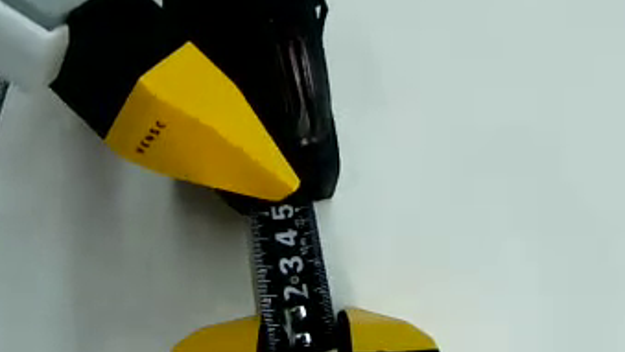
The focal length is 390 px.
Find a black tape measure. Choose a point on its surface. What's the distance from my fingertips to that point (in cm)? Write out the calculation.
Where the fingertips would meet: pixel (321, 309), depth ≈ 12.5 cm
Black tape measure: pixel (288, 251), depth ≈ 11.9 cm
Ahead = object depth - fingertip depth = 11.9 - 12.5 = -0.6 cm
Right of the fingertips ≈ -1.1 cm
Down from the fingertips ≈ -2.4 cm
Total distance = √(ahead² + right² + down²) = √((-0.6)² + (-1.1)² + (-2.4)²) = 2.7 cm
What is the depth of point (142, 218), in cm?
15.0
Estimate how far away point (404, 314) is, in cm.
12.2
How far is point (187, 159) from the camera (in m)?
0.09
